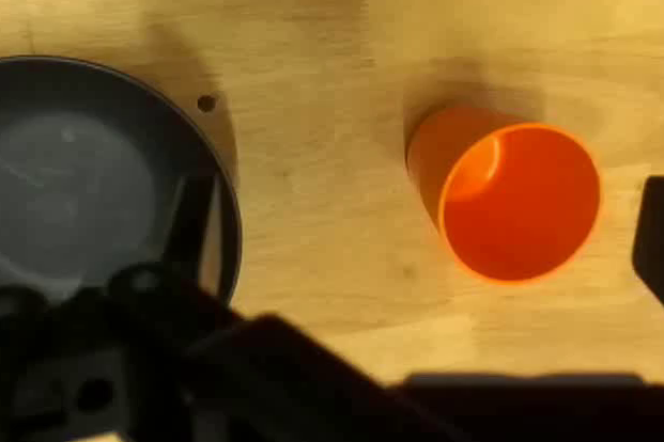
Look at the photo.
Which way should the orange cup slide to get farther from the centre of the photo, left or right?
Answer:
right
Which half of the photo could you skip when looking for the orange cup, right or left?
Answer:
left
